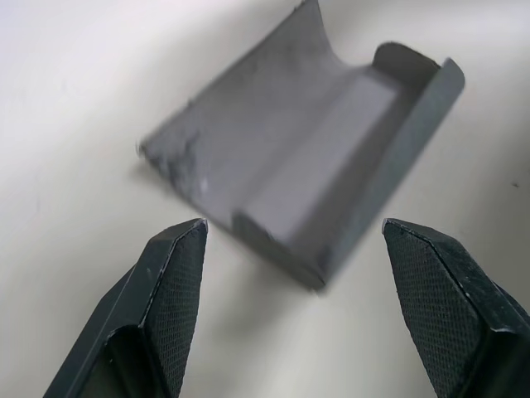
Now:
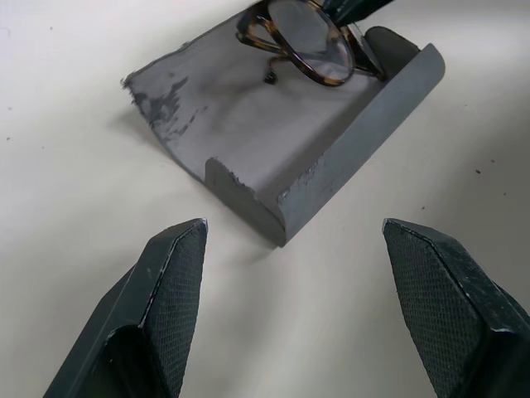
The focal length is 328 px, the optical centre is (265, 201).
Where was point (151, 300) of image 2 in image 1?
on the gripper
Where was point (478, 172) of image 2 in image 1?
[515, 185]
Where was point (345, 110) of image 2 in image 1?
[365, 136]
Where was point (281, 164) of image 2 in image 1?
[307, 203]
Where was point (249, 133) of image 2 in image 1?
[270, 173]
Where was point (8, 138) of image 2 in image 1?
[37, 207]
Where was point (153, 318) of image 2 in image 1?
on the gripper
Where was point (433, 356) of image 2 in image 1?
on the gripper
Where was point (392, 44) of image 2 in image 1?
[406, 61]
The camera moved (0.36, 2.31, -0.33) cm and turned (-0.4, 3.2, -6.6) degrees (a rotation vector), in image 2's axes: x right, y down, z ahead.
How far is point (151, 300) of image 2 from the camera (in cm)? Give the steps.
In image 1: it moves with the camera, so can't triangulate
Estimated depth ≈ 6.2 cm
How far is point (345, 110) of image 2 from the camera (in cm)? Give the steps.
In image 1: (365, 136)
Lens distortion: small
Corrected for the turn = (365, 136) rotated by (0.4, -3.2, 6.6) degrees = (352, 145)
Shift in y = 145 − 110 = 35 px
Pixels from centre = 145 − 201 = -56 px
Depth = (focal length × move down − pixels from centre × move ahead) ÷ shift = (328 × 2.31 − (-56) × (-0.33)) ÷ 35 = (757.68 − 18.48) ÷ 35 = 739.2 ÷ 35 = 21.1 cm
